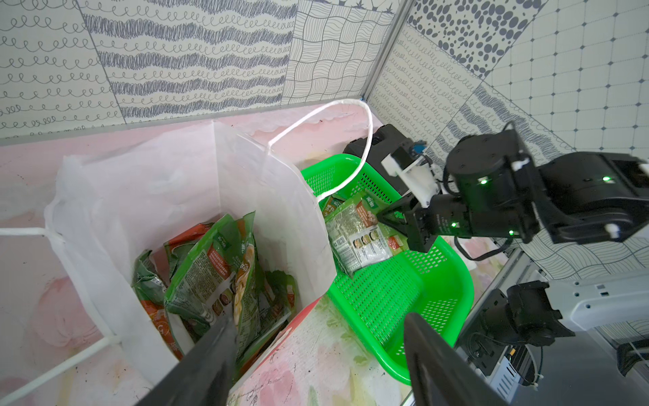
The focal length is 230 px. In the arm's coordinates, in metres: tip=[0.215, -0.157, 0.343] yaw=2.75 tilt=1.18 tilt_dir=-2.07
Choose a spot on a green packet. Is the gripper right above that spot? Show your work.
Green packet: pixel (366, 243)
Going straight down, the gripper lands at: (263, 381)
Offset right in the picture ≈ 0.156 m
Offset up in the picture ≈ 0.195 m
Picture right, in the arm's axes = (cos(yaw), sin(yaw)) = (cos(2.75), sin(2.75)) = (-0.924, 0.382)
Picture up, in the arm's axes = (-sin(yaw), cos(yaw)) = (-0.382, -0.924)
Move = offset right × picture right + offset up × picture up = 0.156 × (-0.924, 0.382) + 0.195 × (-0.382, -0.924) = (-0.219, -0.121) m
Goal = tip + move = (0.215, -0.157) + (-0.219, -0.121) = (-0.004, -0.278) m
Length of the move = √((-0.219)² + (-0.121)²) = 0.250 m
Lined up (within 0.02 m)? 0.250 ≥ 0.02, so no
